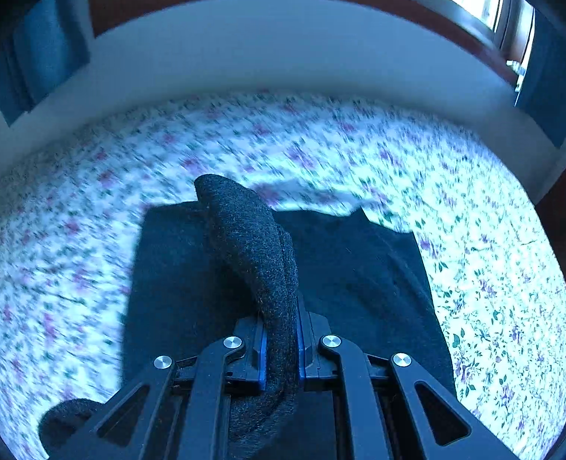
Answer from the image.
[request] Distance of the surface at (264, 282) from the lens? Use mm.
[reply] Around 100 millimeters
[request] Camera-to-surface at (90, 259) range? Use mm.
[reply] Around 211 millimeters
[request] Depth reading at the surface at (432, 185)? Use mm.
[reply] Around 312 millimeters
